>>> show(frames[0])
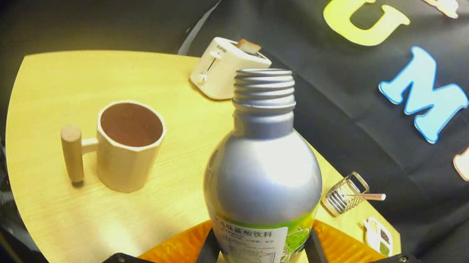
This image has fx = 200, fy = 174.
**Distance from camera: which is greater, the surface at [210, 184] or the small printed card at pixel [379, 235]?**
small printed card at pixel [379, 235]

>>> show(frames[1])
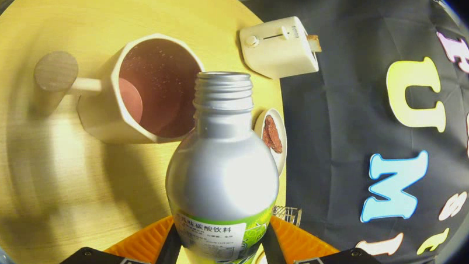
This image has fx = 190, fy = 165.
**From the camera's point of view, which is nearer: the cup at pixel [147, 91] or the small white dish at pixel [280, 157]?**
cup

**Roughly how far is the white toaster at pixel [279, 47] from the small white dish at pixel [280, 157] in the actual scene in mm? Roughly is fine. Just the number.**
356

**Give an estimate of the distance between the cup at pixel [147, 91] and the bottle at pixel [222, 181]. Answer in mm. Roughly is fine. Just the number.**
178

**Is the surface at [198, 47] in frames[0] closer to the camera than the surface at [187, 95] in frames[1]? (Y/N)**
N

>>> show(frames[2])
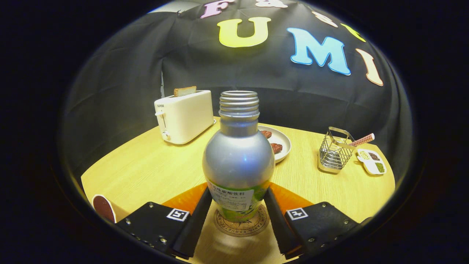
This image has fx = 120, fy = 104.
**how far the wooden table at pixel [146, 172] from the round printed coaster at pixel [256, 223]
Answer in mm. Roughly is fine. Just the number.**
283

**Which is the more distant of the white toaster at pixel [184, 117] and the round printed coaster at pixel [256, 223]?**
white toaster

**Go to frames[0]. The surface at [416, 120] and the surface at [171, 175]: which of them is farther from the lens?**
surface at [416, 120]

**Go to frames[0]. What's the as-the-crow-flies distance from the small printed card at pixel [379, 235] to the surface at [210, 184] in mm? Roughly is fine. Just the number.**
602

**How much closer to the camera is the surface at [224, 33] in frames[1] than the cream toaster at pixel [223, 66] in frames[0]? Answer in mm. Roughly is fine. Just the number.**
123

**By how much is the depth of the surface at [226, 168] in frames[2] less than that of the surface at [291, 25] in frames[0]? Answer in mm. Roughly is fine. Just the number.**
646

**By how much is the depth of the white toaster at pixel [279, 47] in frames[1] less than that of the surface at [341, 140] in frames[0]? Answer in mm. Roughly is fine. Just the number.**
264

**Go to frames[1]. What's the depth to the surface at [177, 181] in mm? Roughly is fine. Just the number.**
83

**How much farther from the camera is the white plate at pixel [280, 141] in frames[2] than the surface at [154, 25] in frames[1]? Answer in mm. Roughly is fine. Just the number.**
100

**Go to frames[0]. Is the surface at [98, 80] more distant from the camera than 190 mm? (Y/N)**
Y

